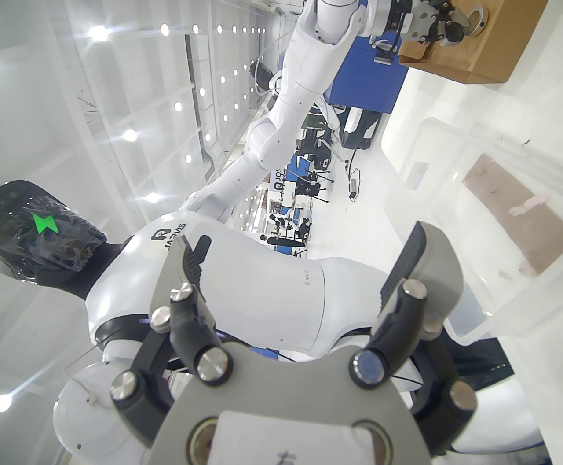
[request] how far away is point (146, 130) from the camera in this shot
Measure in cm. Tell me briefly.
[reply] Somewhere near 361.9 centimeters.
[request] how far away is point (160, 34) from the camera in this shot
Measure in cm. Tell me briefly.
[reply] Somewhere near 341.4 centimeters.
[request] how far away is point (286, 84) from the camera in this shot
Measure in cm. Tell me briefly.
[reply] Somewhere near 45.8 centimeters.
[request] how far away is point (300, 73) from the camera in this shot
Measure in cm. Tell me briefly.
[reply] Somewhere near 43.5 centimeters.
